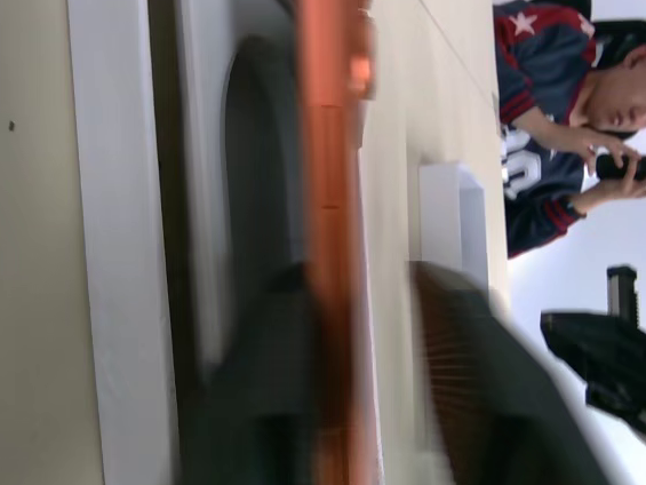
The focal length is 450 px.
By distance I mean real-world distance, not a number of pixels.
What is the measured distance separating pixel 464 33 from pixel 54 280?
54.9 cm

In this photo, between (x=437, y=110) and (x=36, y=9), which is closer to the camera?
(x=36, y=9)

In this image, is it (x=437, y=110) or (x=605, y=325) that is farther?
(x=437, y=110)

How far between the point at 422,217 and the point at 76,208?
0.843ft

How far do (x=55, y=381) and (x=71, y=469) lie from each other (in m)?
0.018

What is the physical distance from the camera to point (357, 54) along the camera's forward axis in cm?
8.6

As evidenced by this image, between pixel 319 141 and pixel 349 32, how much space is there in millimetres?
22

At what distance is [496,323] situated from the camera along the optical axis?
0.237ft

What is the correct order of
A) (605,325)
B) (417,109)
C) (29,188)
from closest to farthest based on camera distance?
(29,188) → (605,325) → (417,109)

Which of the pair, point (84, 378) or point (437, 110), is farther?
point (437, 110)

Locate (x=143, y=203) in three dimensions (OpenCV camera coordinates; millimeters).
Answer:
(-39, -8, 96)

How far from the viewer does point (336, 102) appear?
8.3cm

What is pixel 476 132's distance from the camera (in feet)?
1.814

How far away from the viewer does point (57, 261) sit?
8.7cm

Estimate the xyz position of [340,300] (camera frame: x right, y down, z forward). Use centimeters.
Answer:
(0.3, 1.1, 8.3)

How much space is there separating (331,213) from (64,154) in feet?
0.183

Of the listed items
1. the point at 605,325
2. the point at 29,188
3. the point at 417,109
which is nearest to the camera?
the point at 29,188

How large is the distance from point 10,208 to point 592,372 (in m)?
0.228

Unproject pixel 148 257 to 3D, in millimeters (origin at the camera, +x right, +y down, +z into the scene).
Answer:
(-37, 3, 96)

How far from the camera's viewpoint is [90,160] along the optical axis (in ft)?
0.303

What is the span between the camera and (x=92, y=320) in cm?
9.1

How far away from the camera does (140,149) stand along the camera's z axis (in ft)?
0.317

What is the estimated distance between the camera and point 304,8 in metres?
0.084
